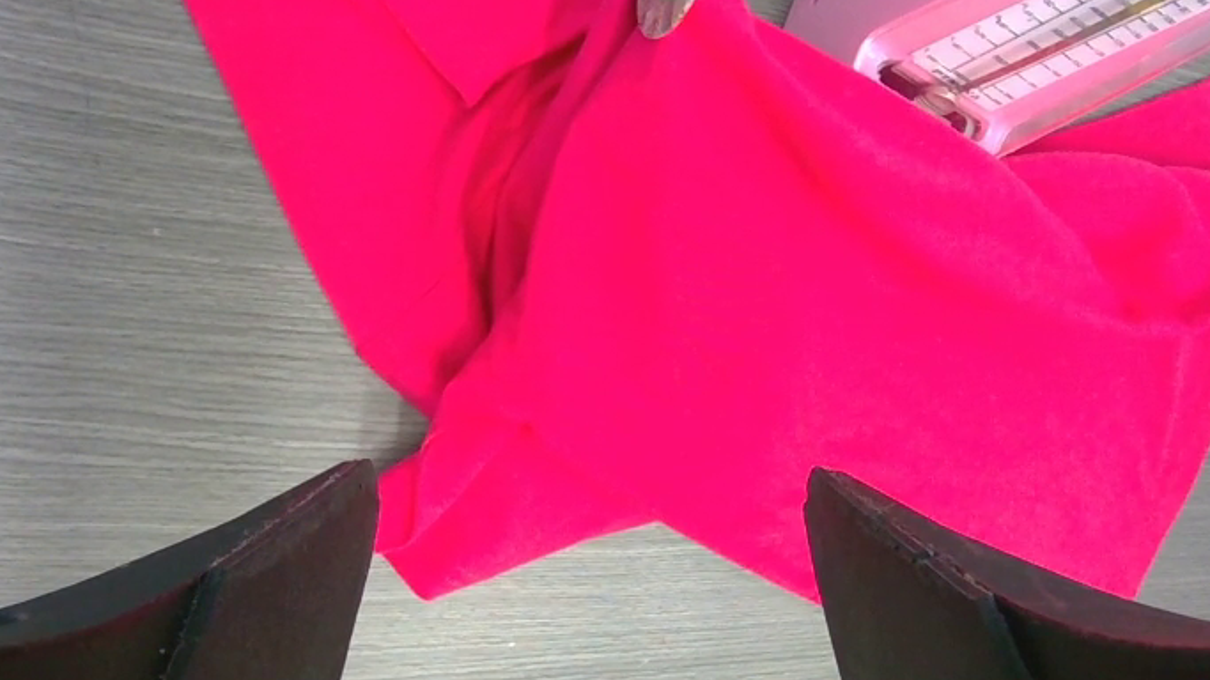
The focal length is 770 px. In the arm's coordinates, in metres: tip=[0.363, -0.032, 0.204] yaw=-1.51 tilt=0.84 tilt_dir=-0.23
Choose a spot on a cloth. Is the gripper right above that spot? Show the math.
Cloth: pixel (698, 282)
Where the gripper would land: (470, 401)
Error right in the picture ≈ 0.087 m
Error up in the picture ≈ 0.046 m
Picture right, in the arm's axes = (cos(yaw), sin(yaw)) = (cos(-1.51), sin(-1.51)) = (0.061, -0.998)
Picture up, in the arm's axes = (-sin(yaw), cos(yaw)) = (0.998, 0.061)
Move = error right × picture right + error up × picture up = 0.087 × (0.061, -0.998) + 0.046 × (0.998, 0.061) = (0.051, -0.084) m
Target = tip + move = (0.363, -0.032) + (0.051, -0.084) = (0.414, -0.116) m
Length of the move = √(0.051² + (-0.084)²) = 0.098 m
Lined up (within 0.02 m)? 0.098 ≥ 0.02, so no
